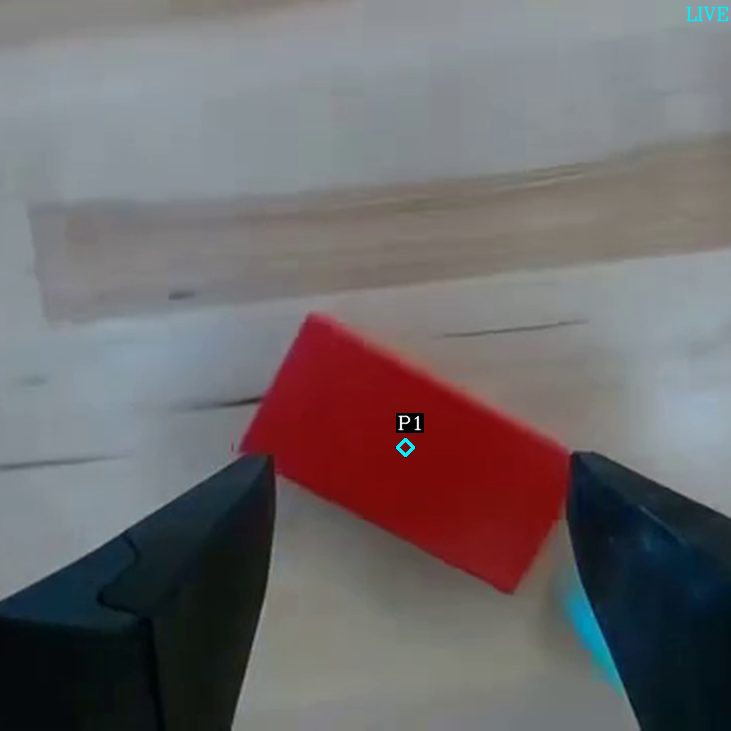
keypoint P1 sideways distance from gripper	3 millimetres to the left
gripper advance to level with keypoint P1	15 millimetres
